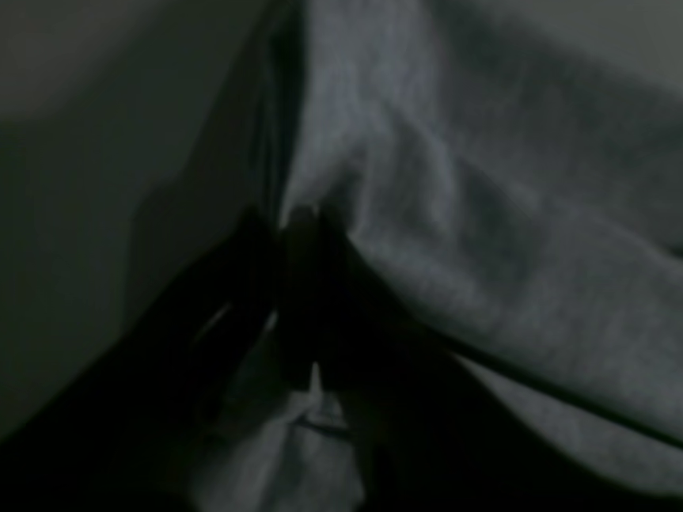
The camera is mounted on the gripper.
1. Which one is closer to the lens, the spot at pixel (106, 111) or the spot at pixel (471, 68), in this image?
The spot at pixel (106, 111).
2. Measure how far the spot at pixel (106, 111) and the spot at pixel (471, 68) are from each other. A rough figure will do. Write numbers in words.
Twelve centimetres.
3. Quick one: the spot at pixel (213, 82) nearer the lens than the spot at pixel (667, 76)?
Yes.
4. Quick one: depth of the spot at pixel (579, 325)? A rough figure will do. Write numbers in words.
Fifteen centimetres.
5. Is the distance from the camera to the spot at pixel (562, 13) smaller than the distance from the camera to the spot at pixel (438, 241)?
No.
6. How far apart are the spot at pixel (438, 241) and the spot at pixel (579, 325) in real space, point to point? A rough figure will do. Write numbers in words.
Six centimetres.
